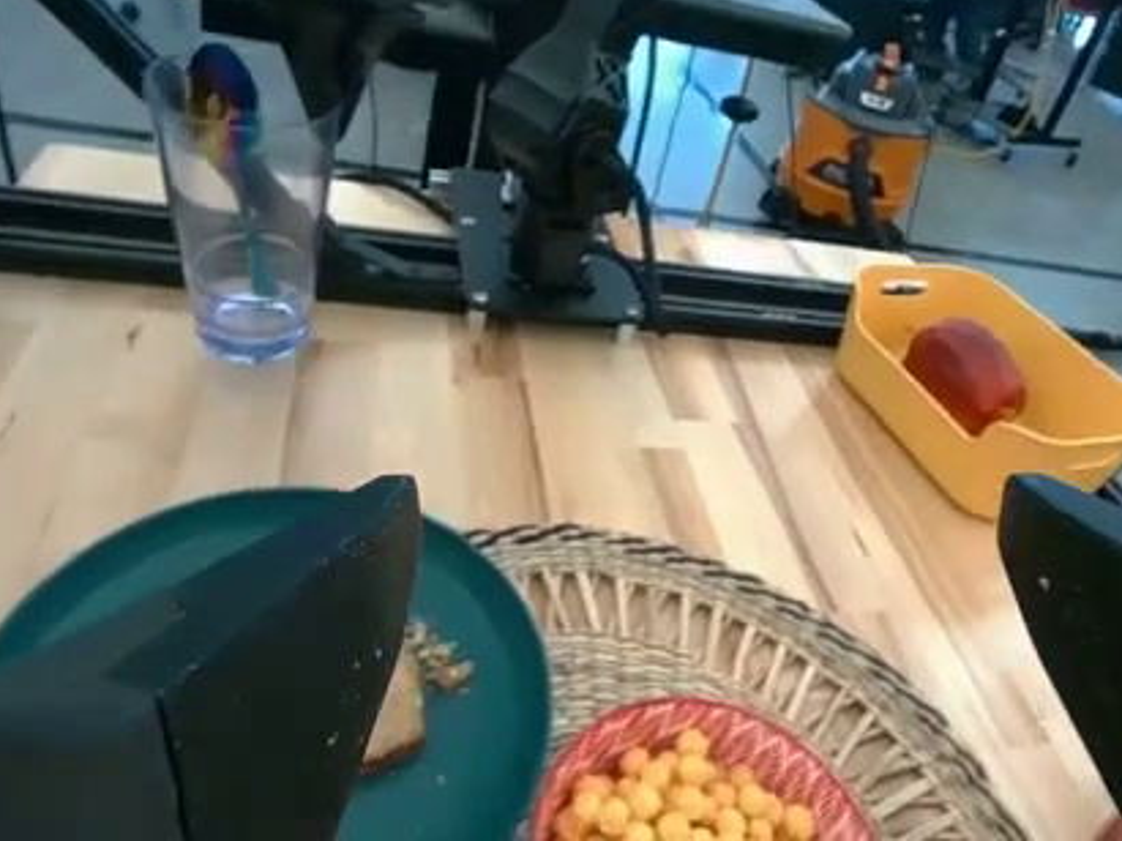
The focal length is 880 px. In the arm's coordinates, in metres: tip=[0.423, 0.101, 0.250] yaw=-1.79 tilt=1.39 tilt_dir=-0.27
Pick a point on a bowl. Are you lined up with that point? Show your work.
Bowl: pixel (686, 790)
Where the gripper would land if lowered vertically: below the image
Error right in the image ≈ 0.054 m
Error up in the image ≈ 0.094 m
Image right, in the arm's axes = (cos(yaw), sin(yaw)) = (cos(-1.79), sin(-1.79)) = (-0.217, -0.976)
Image up, in the arm's axes = (-sin(yaw), cos(yaw)) = (0.976, -0.217)
Move = error right × image right + error up × image up = 0.054 × (-0.217, -0.976) + 0.094 × (0.976, -0.217) = (0.080, -0.073) m
New position = tip + move = (0.423, 0.101) + (0.080, -0.073) = (0.503, 0.028) m
Distance to move = √(0.080² + (-0.073)²) = 0.108 m
Lined up (within 0.02 m)? 0.108 ≥ 0.02, so no
